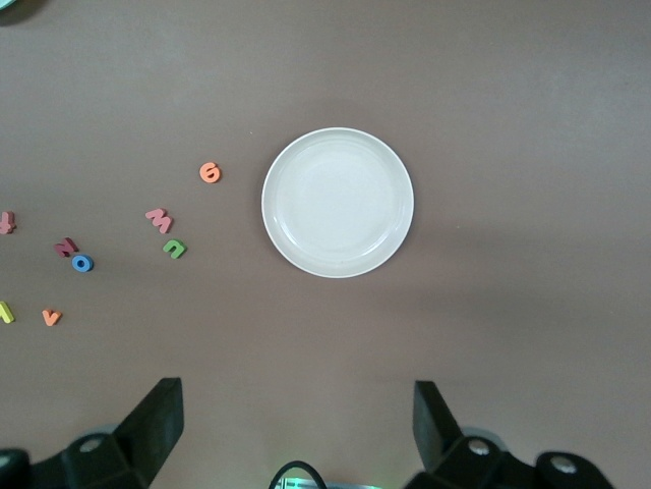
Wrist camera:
When the point at (495, 32) and the point at (465, 416) are compared by distance to the camera, the closer is the point at (495, 32).
The distance between the camera and the point at (283, 261) comes out to 564mm.
Measured in 3D, the distance from the point at (465, 416) to the point at (283, 261) is 387mm.
The distance from the camera to the point at (517, 72) is 491mm.
Along the camera's viewing axis, the point at (422, 347) is 598mm out.
Looking through the camera, the point at (231, 380) is about 620mm away.
Measured in 3D, the distance from the point at (422, 347) to the point at (495, 32) is 438mm.
From the viewpoint of this photo, the point at (493, 350) is 598mm away.
